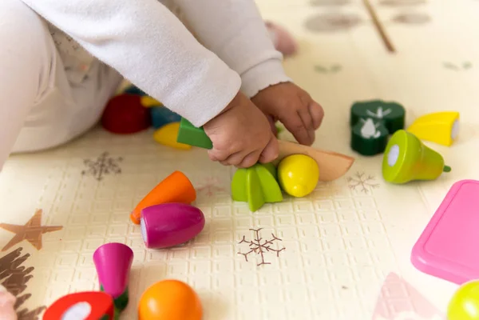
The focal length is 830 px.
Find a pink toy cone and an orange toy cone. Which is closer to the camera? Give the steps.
Pink toy cone: at (114, 271), depth ≈ 62.0 cm
Orange toy cone: at (167, 194), depth ≈ 69.6 cm
Depths: 62.0 < 69.6
Answer: pink toy cone
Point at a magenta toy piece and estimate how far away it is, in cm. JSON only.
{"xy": [170, 224], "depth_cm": 65.1}
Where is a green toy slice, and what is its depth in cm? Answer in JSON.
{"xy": [379, 114], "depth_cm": 79.3}
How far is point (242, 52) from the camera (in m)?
0.780
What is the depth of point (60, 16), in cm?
68.0
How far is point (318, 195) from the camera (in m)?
0.718
